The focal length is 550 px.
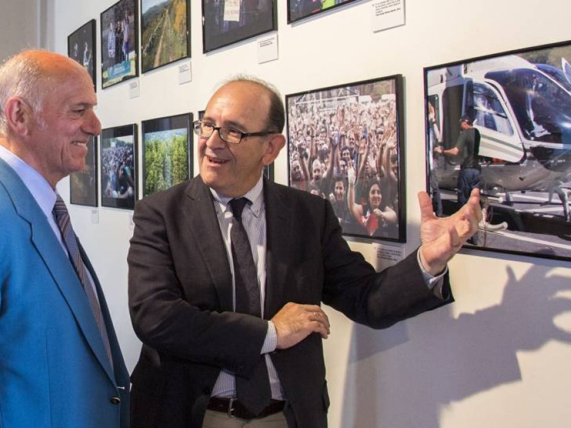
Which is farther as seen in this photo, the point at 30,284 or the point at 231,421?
the point at 231,421

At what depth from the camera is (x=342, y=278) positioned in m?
1.80

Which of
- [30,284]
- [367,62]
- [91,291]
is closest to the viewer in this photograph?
[30,284]

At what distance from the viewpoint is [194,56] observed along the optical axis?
9.31ft

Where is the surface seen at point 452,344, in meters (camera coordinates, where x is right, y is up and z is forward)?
(0.51, -0.40, 1.69)

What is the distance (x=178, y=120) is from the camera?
297 cm

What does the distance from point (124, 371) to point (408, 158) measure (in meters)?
1.10

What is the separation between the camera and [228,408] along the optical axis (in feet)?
5.22

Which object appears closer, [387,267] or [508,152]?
[508,152]

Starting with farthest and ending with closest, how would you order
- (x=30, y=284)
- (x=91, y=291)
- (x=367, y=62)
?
(x=367, y=62) > (x=91, y=291) > (x=30, y=284)

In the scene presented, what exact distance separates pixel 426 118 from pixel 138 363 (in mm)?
1188

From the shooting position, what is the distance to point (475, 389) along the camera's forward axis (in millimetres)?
1624

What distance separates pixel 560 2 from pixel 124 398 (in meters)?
1.58

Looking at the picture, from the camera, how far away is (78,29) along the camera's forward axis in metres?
4.23

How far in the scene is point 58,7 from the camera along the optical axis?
4626 millimetres

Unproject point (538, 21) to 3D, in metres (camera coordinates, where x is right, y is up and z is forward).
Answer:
(0.64, 0.49, 1.40)

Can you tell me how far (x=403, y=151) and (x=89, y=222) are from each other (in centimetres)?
305

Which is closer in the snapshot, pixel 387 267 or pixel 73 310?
pixel 73 310

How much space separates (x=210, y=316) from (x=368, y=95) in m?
0.90

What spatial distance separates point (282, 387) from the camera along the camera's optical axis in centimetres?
161

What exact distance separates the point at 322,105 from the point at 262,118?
0.37m

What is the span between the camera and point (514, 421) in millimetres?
1530

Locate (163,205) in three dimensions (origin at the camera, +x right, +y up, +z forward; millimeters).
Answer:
(-380, 28, 1707)
